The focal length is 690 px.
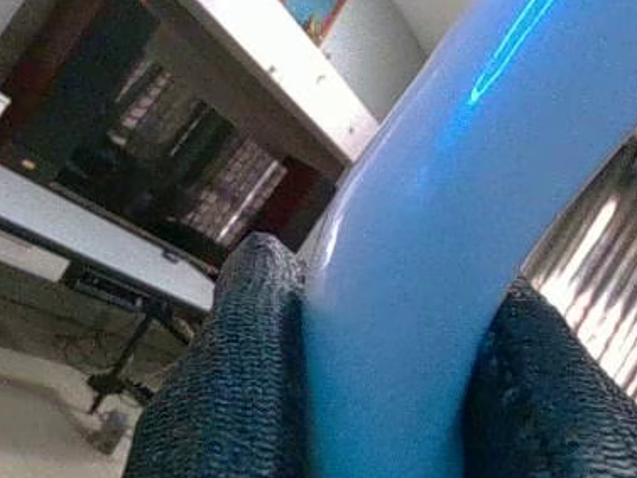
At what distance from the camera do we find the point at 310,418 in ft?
0.250

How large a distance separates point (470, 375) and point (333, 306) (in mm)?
17

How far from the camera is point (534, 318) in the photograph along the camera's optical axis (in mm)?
75

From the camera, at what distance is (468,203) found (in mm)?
74

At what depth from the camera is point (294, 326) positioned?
0.254 feet

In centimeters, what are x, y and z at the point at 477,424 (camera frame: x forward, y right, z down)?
(7.3, 1.7, 2.0)

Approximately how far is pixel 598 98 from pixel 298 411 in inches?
1.86

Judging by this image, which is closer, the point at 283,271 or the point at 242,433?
the point at 242,433

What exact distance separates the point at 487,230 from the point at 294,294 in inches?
0.92

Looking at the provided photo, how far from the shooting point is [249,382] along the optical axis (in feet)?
0.216

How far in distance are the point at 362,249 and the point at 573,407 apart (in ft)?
0.089

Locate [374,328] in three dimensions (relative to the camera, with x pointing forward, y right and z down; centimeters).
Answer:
(7.5, 0.6, 1.0)

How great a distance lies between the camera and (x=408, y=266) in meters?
0.075

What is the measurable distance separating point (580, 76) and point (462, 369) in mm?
35

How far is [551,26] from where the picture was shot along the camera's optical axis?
0.245ft

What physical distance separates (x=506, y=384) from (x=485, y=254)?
14 mm

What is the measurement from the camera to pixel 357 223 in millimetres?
79

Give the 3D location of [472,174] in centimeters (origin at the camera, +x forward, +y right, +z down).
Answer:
(7.5, 1.7, -0.7)

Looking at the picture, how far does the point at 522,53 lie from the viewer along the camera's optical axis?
75mm
